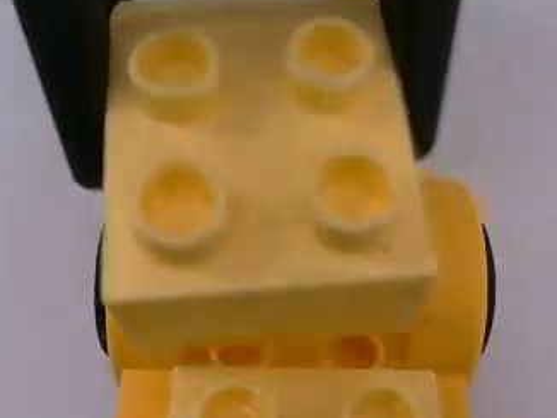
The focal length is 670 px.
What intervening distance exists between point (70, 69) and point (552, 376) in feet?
0.32

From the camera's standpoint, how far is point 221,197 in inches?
2.63

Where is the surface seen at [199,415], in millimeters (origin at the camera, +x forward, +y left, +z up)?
(68, 8, -21)

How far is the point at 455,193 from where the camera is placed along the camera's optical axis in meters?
0.08

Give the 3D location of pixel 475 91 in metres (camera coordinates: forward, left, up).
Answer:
(0.159, -0.047, 0.028)

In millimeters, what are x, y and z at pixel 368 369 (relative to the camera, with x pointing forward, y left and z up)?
(77, -10, -19)

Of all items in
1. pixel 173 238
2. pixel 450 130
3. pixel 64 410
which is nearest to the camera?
pixel 173 238

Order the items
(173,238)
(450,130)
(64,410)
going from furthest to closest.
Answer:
(450,130) → (64,410) → (173,238)

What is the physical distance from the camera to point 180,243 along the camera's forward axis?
0.213 feet

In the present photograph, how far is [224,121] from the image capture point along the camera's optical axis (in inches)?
2.82

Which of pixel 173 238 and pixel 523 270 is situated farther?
pixel 523 270

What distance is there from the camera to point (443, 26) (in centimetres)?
7.4

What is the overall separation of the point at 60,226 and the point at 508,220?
0.09m

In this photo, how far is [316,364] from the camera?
0.250 ft

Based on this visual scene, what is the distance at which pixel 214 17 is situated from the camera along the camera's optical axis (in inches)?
3.06

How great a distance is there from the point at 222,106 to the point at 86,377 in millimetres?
71

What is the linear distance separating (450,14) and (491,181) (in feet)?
0.26

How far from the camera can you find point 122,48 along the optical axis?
0.246 feet

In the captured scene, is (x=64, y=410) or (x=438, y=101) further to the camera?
(x=64, y=410)

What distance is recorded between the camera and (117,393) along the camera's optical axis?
120 mm

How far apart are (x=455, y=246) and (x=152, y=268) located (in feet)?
0.12

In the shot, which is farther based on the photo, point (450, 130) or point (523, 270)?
point (450, 130)

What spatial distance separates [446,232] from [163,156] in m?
0.04
